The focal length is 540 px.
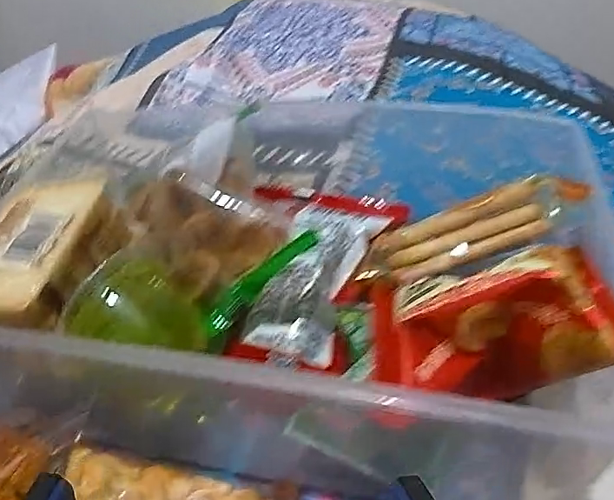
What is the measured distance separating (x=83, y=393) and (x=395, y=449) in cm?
10.0

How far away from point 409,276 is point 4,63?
1721mm

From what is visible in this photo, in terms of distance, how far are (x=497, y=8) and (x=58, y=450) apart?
4.300 ft

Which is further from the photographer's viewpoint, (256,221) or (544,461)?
(256,221)

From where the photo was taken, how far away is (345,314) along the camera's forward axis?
214 millimetres

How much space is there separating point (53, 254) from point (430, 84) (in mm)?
324

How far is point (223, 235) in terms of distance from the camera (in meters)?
0.205

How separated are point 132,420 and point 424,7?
0.550 m

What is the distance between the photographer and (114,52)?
4.640 ft

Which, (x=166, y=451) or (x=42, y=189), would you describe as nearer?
(x=166, y=451)

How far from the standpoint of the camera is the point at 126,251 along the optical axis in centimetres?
18.3

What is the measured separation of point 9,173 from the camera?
1.152ft

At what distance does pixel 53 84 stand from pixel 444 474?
2.523ft

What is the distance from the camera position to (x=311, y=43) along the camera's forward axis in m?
0.452

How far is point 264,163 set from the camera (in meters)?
0.339

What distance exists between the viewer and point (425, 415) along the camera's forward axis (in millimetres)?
125

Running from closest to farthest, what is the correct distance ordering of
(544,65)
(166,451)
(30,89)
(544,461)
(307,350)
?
(544,461) < (166,451) < (307,350) < (544,65) < (30,89)

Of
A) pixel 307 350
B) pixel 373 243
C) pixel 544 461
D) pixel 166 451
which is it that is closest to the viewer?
pixel 544 461

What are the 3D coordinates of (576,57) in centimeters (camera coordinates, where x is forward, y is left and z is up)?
(116.5, -67.5, 50.1)

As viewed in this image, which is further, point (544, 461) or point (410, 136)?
point (410, 136)

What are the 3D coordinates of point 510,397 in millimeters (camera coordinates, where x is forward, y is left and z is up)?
(168, -70, -46)

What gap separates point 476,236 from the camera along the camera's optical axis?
0.210 metres

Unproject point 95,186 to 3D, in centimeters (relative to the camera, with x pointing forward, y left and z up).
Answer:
(20.6, 8.4, 2.8)
